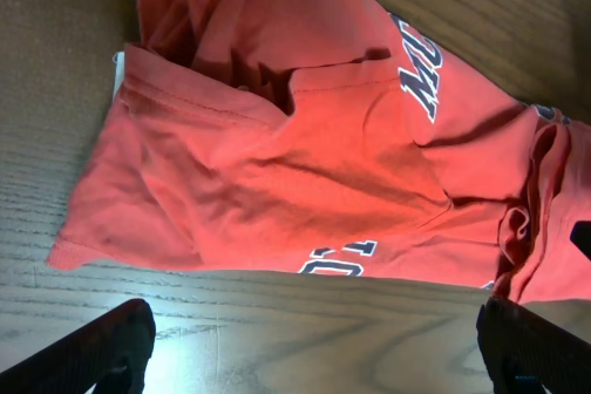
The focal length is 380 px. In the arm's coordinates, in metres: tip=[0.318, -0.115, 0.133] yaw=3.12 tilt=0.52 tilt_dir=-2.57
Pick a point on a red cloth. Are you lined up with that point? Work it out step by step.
Red cloth: pixel (312, 148)
Spot straight below the gripper: (220, 212)
Gap right in the picture ≈ 0.056 m
Gap up in the picture ≈ 0.031 m
Picture right, in the arm's axes = (cos(yaw), sin(yaw)) = (cos(3.12), sin(3.12)) = (-1.000, 0.022)
Picture up, in the arm's axes = (-sin(yaw), cos(yaw)) = (-0.022, -1.000)
Move = gap right * picture right + gap up * picture up = 0.056 * (-1.000, 0.022) + 0.031 * (-0.022, -1.000) = (-0.057, -0.030) m
Goal = tip + move = (0.318, -0.115) + (-0.057, -0.030) = (0.261, -0.145) m
Distance to move = sqrt((-0.057)^2 + (-0.030)^2) = 0.064 m
Lined up (within 0.02 m)? 0.064 >= 0.02, so no
